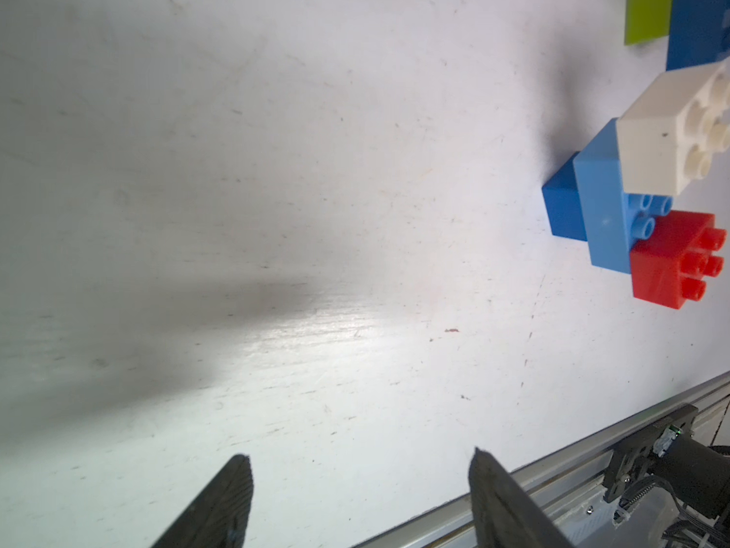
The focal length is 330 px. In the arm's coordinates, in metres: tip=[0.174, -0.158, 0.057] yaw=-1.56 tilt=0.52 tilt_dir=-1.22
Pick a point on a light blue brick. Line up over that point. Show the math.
Light blue brick: pixel (620, 216)
Where the gripper would land: (308, 381)
Gap right in the picture ≈ 0.135 m
Gap up in the picture ≈ 0.061 m
Picture right, in the arm's axes = (cos(yaw), sin(yaw)) = (cos(-1.56), sin(-1.56)) = (0.011, -1.000)
Picture up, in the arm's axes = (-sin(yaw), cos(yaw)) = (1.000, 0.011)
Move = gap right × picture right + gap up × picture up = 0.135 × (0.011, -1.000) + 0.061 × (1.000, 0.011) = (0.062, -0.134) m
Target = tip + move = (0.174, -0.158) + (0.062, -0.134) = (0.236, -0.292) m
Length of the move = √(0.062² + (-0.134)²) = 0.148 m
Lined up to begin with (within 0.02 m)? 0.148 ≥ 0.02, so no
